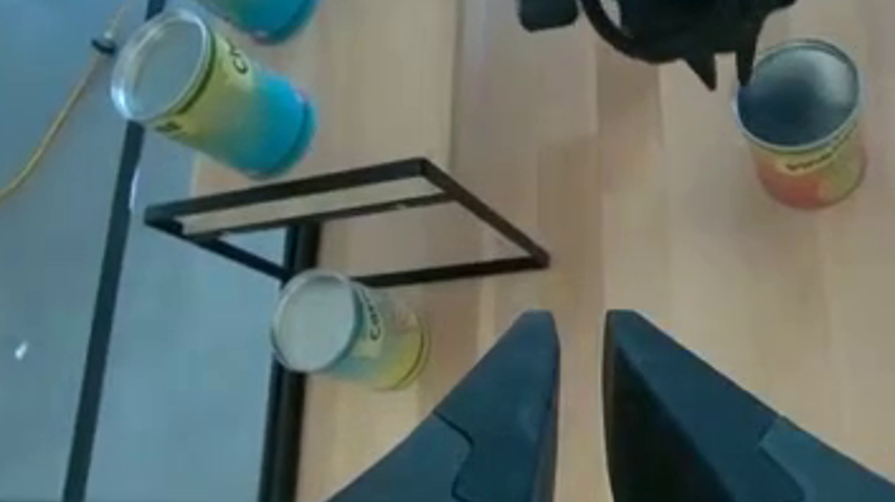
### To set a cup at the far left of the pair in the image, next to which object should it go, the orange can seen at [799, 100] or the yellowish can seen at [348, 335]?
the yellowish can

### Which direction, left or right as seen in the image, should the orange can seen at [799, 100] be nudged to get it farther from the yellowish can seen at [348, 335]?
right

